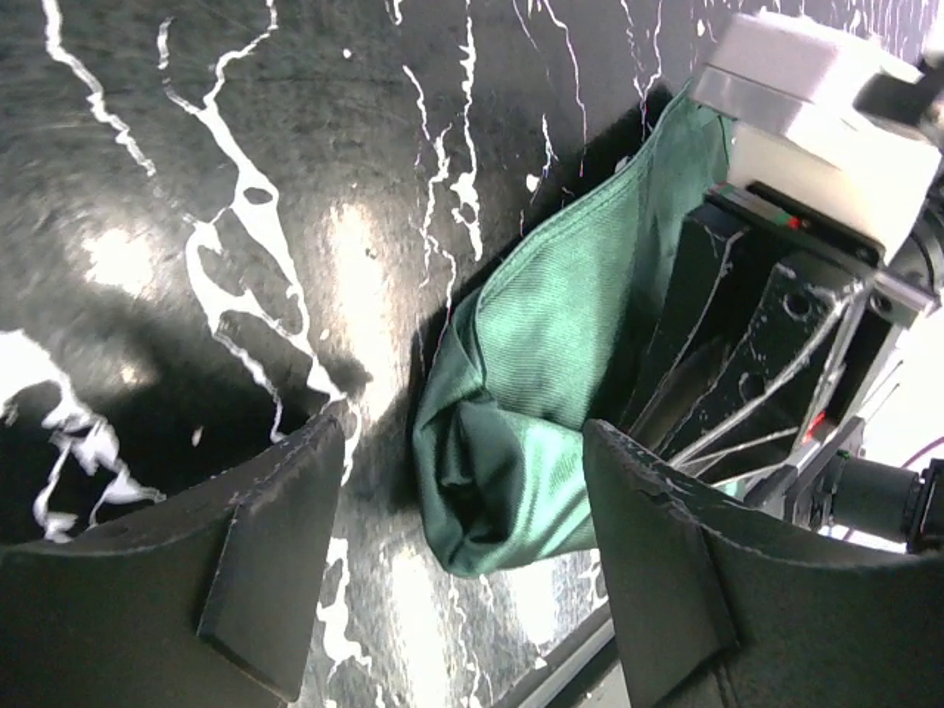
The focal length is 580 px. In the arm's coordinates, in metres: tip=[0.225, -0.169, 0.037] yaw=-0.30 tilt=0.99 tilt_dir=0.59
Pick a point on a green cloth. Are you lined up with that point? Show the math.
Green cloth: at (533, 339)
Where the gripper would land if it went straight down: (395, 411)
Gap right in the image ≈ 0.055 m
Gap up in the image ≈ 0.018 m
Image right, in the arm's axes = (cos(yaw), sin(yaw)) = (cos(-0.30), sin(-0.30)) = (0.955, -0.296)
Image up, in the arm's axes = (-sin(yaw), cos(yaw)) = (0.296, 0.955)
Move = gap right × image right + gap up × image up = 0.055 × (0.955, -0.296) + 0.018 × (0.296, 0.955) = (0.058, 0.001) m
Target = tip + move = (0.225, -0.169) + (0.058, 0.001) = (0.283, -0.168) m
Distance to move = √(0.058² + 0.001²) = 0.058 m
Lined up (within 0.02 m)? 0.058 ≥ 0.02, so no
